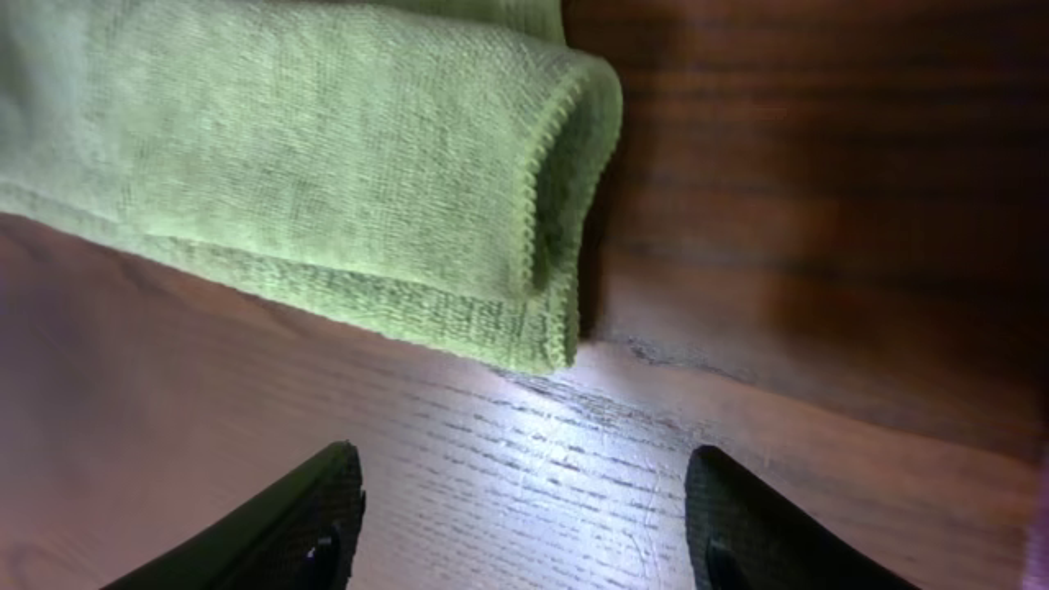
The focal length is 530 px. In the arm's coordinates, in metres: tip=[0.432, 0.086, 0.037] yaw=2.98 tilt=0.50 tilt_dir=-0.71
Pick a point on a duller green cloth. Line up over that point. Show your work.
Duller green cloth: pixel (340, 154)
Spot straight below the gripper: (598, 397)
Offset right in the image ≈ -0.059 m
Offset up in the image ≈ 0.061 m
Image right, in the arm's axes = (cos(yaw), sin(yaw)) = (cos(2.98), sin(2.98)) = (-0.987, 0.161)
Image up, in the arm's axes = (-sin(yaw), cos(yaw)) = (-0.161, -0.987)
Move = offset right * image right + offset up * image up = -0.059 * (-0.987, 0.161) + 0.061 * (-0.161, -0.987) = (0.048, -0.070) m
New position = tip + move = (0.432, 0.086) + (0.048, -0.070) = (0.480, 0.016) m
Length of the move = sqrt(0.048^2 + (-0.070)^2) = 0.085 m
Lined up already (within 0.02 m)? 0.085 >= 0.02, so no
